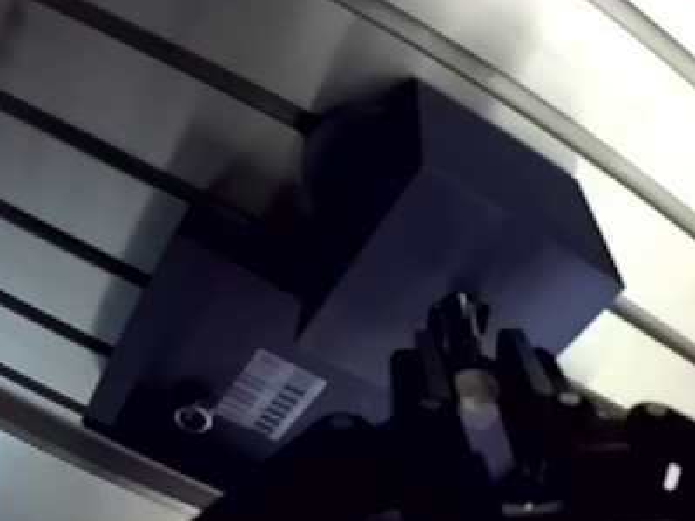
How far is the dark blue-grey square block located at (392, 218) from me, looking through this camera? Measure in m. Approximately 0.182 metres
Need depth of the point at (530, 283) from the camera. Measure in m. Approximately 0.190 metres
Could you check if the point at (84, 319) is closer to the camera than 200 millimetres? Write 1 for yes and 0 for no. 0
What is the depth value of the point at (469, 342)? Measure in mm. Approximately 180 millimetres
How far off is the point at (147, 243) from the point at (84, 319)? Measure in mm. Approximately 58 millimetres
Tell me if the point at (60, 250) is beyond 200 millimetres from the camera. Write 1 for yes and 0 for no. 1
